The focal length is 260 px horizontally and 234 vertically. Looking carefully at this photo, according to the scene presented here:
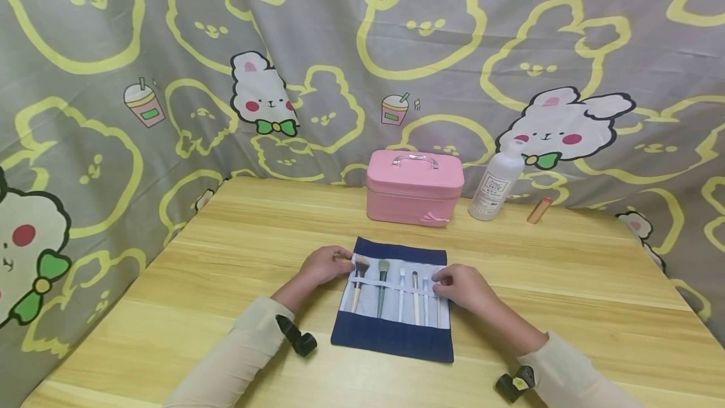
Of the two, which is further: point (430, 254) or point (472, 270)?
point (430, 254)

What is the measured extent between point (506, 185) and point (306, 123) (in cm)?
44.0

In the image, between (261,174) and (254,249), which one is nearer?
(254,249)

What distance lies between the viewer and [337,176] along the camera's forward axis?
27.01 inches

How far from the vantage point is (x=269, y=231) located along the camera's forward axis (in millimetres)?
596

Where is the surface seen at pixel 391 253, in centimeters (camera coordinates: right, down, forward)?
(6.0, 11.2, 54.1)

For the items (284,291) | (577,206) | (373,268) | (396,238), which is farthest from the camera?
(577,206)

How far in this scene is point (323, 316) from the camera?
44.2cm

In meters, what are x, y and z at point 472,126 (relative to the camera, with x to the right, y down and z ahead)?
(0.226, -0.179, 0.542)

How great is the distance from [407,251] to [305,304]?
0.228 meters

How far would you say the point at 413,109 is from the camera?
52.4cm

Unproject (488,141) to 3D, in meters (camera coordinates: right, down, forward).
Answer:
(0.269, -0.150, 0.560)

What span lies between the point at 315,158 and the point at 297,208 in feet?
0.477

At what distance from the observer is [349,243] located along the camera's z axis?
1.868 feet

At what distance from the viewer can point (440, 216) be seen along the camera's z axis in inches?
22.39

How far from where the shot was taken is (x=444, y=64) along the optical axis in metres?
0.461

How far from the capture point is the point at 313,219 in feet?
2.059

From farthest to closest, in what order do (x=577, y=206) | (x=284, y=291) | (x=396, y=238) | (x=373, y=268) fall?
1. (x=577, y=206)
2. (x=396, y=238)
3. (x=373, y=268)
4. (x=284, y=291)

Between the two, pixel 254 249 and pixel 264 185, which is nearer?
pixel 254 249

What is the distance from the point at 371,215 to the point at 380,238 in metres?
0.072

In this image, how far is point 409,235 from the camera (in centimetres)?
58.3

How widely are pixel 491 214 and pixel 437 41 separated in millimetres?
401

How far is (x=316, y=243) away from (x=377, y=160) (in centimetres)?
23.9
